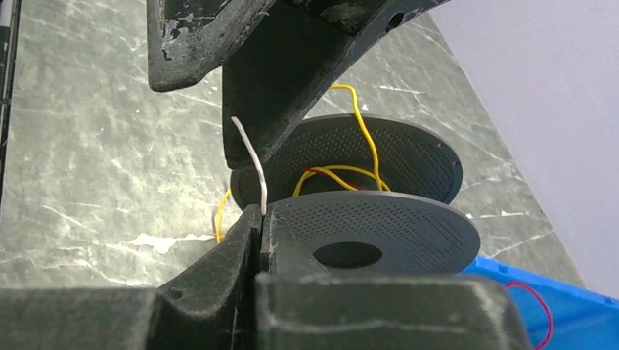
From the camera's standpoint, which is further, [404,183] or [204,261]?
[404,183]

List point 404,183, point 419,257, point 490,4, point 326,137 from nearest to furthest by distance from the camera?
point 326,137 < point 419,257 < point 404,183 < point 490,4

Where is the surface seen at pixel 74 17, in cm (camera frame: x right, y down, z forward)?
(-27.6, -18.5, 47.5)

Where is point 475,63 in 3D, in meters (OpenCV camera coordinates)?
(0.302, -0.204, 0.786)

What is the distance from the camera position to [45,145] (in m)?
0.38

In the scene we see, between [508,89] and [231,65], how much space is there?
69.3 centimetres

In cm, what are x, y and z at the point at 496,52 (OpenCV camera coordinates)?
(32.4, -21.4, 75.1)

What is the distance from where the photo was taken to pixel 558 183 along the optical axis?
66.2 cm

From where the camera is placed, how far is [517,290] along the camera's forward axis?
42.2 cm

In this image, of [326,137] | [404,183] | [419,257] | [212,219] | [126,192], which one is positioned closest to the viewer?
[326,137]

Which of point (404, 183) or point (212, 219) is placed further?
point (212, 219)

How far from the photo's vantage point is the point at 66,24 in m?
0.46

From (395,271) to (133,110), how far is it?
0.31 meters

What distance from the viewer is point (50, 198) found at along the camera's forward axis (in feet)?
1.18

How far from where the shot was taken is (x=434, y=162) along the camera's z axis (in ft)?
1.13

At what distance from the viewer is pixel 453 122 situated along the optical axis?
2.288ft

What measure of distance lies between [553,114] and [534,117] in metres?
0.03

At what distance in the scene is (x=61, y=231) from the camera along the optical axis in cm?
35.1

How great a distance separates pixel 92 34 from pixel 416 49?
538 mm

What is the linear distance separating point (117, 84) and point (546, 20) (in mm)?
640

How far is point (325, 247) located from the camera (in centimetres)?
33.3

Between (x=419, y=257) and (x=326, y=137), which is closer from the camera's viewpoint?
(x=326, y=137)

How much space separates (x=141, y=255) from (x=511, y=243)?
48.7 cm
